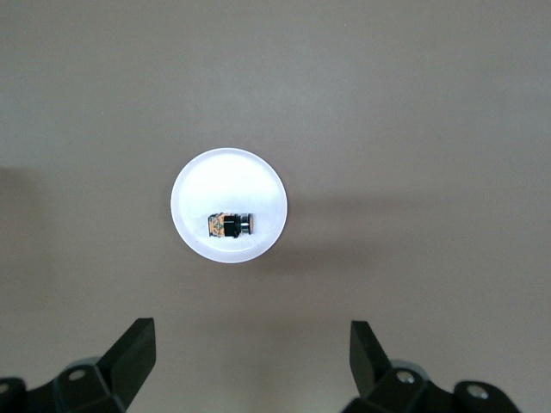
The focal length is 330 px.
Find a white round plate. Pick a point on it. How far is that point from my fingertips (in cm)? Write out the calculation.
Where the fingertips would meet: pixel (255, 329), depth ≈ 16.4 cm
White round plate: pixel (226, 180), depth ≈ 53.3 cm
Forward = object depth − fingertip depth = 53.3 − 16.4 = 36.9 cm
Right of the fingertips ≈ -7.0 cm
Down from the fingertips ≈ -10.4 cm
Straight-line distance = √(forward² + right² + down²) = √(36.9² + (-7.0)² + (-10.4)²) = 39.0 cm
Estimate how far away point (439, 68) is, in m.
0.50
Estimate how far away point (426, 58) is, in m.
0.49
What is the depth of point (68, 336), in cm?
59.8
